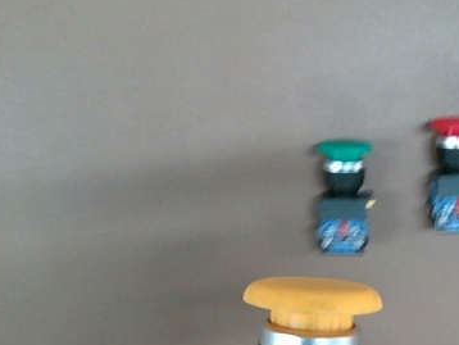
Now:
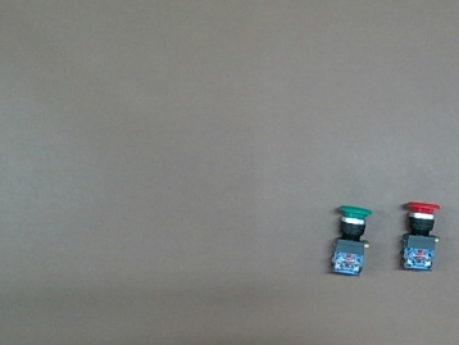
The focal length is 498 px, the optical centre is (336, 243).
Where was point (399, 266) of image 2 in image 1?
[427, 225]
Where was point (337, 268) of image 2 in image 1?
[328, 246]
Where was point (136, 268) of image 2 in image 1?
[28, 279]
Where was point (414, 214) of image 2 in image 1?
[445, 141]
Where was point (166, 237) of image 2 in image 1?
[58, 229]
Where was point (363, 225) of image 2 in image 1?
[361, 170]
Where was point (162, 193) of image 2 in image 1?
[33, 160]
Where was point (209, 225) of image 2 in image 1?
[119, 200]
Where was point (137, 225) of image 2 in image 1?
[11, 215]
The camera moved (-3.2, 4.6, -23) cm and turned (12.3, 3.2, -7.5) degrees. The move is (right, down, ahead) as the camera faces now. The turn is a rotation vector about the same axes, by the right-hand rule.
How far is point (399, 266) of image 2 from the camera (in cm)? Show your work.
In image 1: (427, 225)
Lens distortion: small
With the camera's turn undone = (427, 225) rotated by (-12.3, -3.2, 7.5) degrees = (394, 343)
Shift in y = 343 - 266 = 77 px
Pixels from centre = 343 - 243 = 100 px
Depth = (focal length * move down - pixels from centre * move ahead) / shift = (498 * 4.6 - 100 * (-23)) / 77 = (2290.8 - (-2300)) / 77 = 4590.8 / 77 = 59.6 cm
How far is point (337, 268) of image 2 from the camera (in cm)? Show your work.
In image 1: (328, 246)
Lens distortion: small
With the camera's turn undone = (328, 246) rotated by (-12.3, -3.2, 7.5) degrees = (292, 352)
Shift in y = 352 - 268 = 84 px
Pixels from centre = 352 - 243 = 109 px
Depth = (focal length * move down - pixels from centre * move ahead) / shift = (498 * 4.6 - 109 * (-23)) / 84 = (2290.8 - (-2507)) / 84 = 4797.8 / 84 = 57.1 cm
